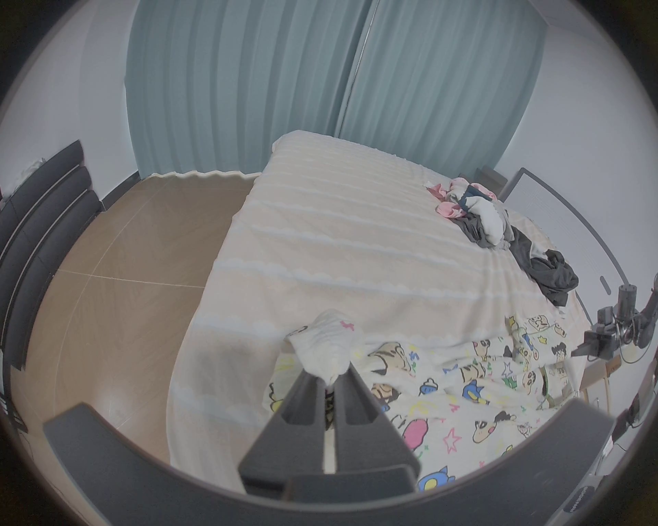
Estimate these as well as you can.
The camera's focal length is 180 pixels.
1. Between the point at (365, 326) and the point at (428, 111), which is at greater depth?
the point at (428, 111)
2. Which is the closer of the two, the point at (393, 266) or the point at (226, 204)?
the point at (393, 266)
3. Who's closer to the camera, the point at (332, 209) or the point at (185, 281)?
the point at (332, 209)
4. How much distance lies between the point at (185, 281) and the point at (278, 209), point to point? Round it.
59 centimeters
